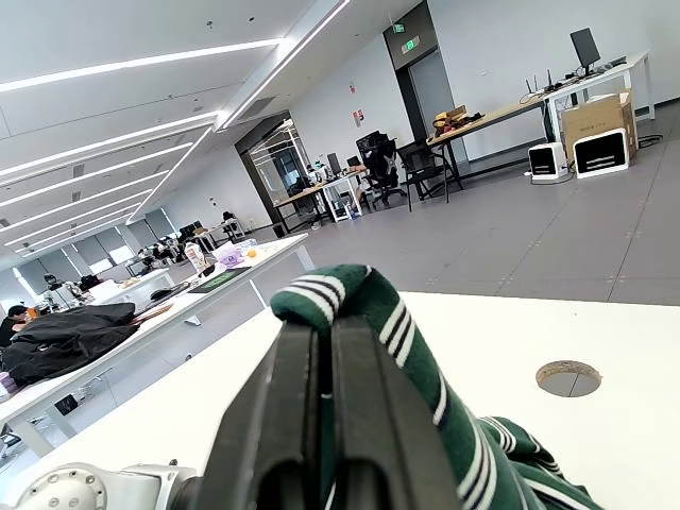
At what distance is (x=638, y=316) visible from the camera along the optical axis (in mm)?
344

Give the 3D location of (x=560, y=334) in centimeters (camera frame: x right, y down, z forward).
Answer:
(25.3, 6.5, 36.7)

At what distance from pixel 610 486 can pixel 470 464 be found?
8.43 inches

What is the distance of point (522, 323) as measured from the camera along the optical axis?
1.339 feet

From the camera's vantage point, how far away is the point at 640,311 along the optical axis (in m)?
0.347

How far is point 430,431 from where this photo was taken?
61 millimetres

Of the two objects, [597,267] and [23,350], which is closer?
[23,350]

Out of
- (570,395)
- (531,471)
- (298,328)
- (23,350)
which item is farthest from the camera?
(23,350)

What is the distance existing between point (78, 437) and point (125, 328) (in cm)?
64.4

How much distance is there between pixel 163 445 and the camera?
0.525 metres

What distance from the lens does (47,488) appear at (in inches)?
8.75

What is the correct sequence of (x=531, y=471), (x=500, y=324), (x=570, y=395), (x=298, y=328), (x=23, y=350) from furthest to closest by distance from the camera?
1. (x=23, y=350)
2. (x=500, y=324)
3. (x=570, y=395)
4. (x=531, y=471)
5. (x=298, y=328)

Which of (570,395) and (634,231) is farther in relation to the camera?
(634,231)

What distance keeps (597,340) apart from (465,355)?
0.133m

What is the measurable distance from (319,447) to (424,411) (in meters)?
0.022

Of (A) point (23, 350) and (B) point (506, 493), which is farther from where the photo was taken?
(A) point (23, 350)

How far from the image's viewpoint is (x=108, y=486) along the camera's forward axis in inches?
9.48

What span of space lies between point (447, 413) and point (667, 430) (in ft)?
0.857

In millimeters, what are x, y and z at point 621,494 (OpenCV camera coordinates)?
(193, 148, 215)

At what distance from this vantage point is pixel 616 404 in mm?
272

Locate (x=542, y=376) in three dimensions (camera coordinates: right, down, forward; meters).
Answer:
(0.209, 0.102, 0.330)

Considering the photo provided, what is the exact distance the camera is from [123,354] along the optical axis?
1.159 metres

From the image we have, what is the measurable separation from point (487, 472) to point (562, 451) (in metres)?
0.224
